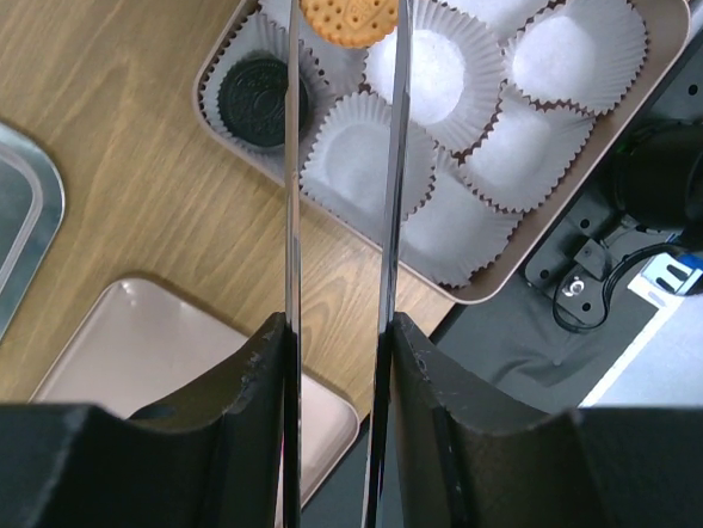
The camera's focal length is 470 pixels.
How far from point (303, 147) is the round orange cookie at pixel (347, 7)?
7.9 cm
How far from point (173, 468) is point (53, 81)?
27.5 cm
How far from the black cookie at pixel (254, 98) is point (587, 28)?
19.3 cm
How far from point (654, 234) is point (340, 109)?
21.7 cm
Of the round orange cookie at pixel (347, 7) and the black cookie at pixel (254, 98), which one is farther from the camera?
the black cookie
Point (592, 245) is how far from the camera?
29.5 cm
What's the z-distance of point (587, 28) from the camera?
26.6 cm
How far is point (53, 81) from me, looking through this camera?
25.0 cm
